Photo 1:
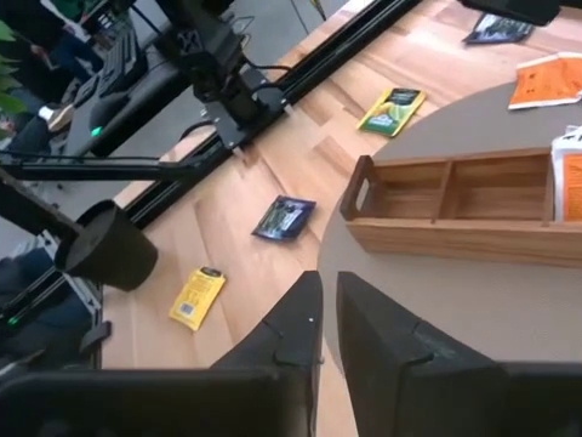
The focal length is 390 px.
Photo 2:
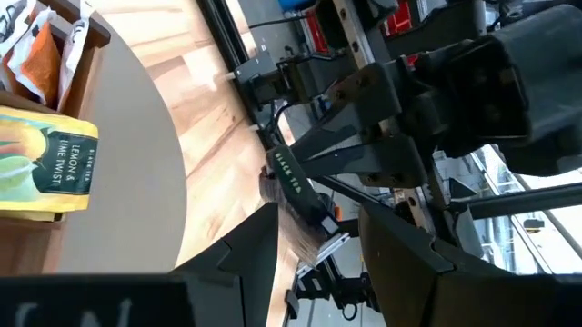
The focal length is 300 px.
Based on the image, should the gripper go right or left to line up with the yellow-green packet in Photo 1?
right

